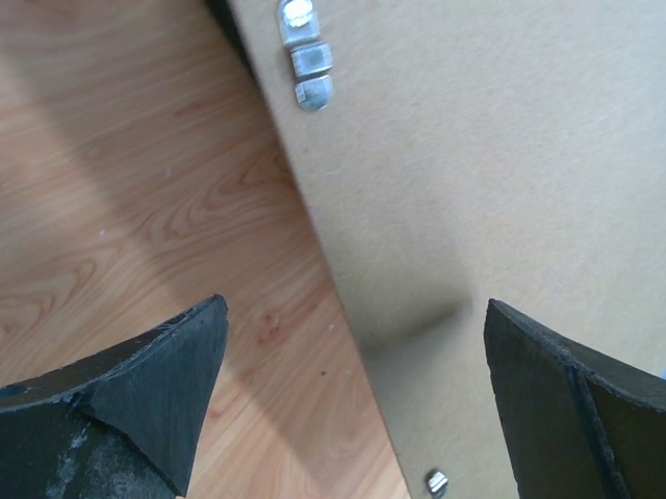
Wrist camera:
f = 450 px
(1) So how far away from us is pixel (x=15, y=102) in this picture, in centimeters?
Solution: 28.5 centimeters
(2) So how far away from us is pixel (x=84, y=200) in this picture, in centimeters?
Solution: 29.4 centimeters
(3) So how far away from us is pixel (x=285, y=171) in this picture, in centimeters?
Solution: 39.2 centimeters
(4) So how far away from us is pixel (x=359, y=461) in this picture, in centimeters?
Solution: 36.0 centimeters
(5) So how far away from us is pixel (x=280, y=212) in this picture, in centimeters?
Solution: 37.8 centimeters
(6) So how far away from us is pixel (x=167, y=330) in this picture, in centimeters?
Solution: 11.1 centimeters
